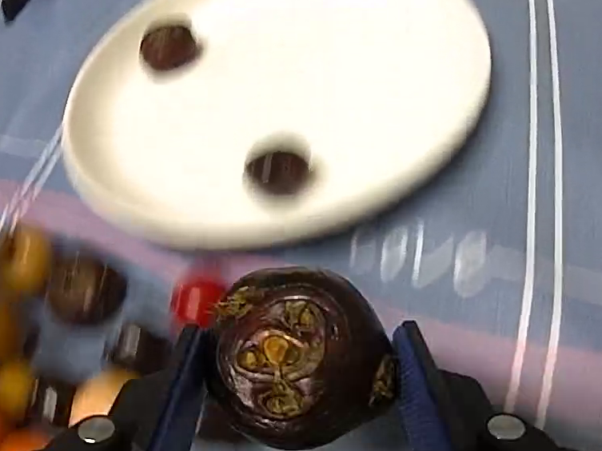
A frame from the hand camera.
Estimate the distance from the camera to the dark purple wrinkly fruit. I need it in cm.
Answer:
10.1 cm
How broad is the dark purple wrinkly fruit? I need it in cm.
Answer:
4.2 cm
